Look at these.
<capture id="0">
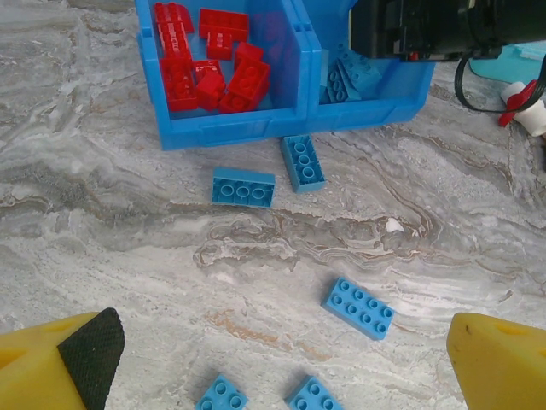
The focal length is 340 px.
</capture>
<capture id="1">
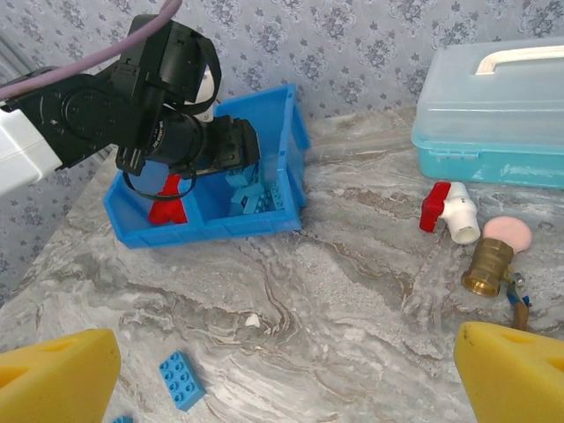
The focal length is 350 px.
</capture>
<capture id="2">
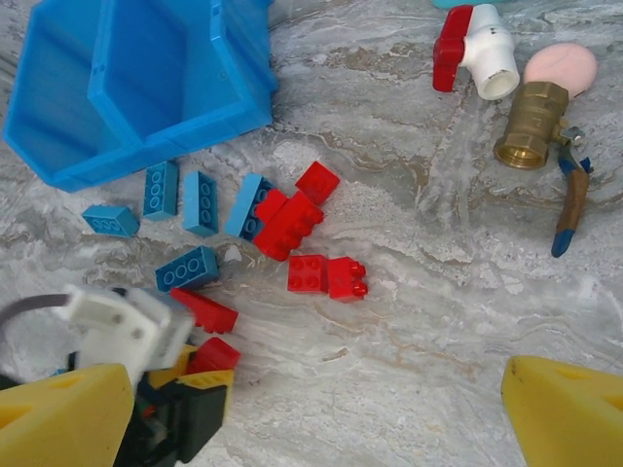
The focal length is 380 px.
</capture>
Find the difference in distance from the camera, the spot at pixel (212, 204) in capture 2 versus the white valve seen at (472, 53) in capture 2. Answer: 4.1 inches
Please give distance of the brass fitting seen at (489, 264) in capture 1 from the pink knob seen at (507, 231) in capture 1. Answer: 2.3 inches
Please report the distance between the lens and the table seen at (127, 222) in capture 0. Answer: 13.1 inches
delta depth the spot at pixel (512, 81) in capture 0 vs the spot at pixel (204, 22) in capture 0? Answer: 3.6 inches
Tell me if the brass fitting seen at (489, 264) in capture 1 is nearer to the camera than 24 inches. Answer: yes
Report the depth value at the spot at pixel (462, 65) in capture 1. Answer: 17.2 inches
